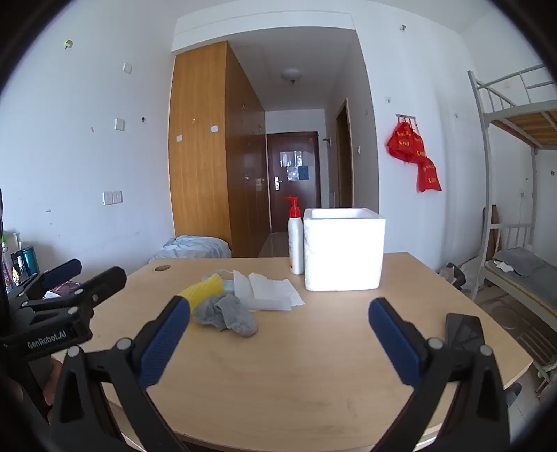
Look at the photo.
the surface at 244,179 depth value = 229 centimeters
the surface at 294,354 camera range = 27 centimeters
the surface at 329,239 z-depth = 42 centimeters
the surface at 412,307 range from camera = 34 centimeters
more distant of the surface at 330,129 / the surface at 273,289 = The surface at 330,129
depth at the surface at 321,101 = 328 centimeters
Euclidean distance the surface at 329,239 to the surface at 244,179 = 204 centimeters
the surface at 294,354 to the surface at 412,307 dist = 25 centimeters
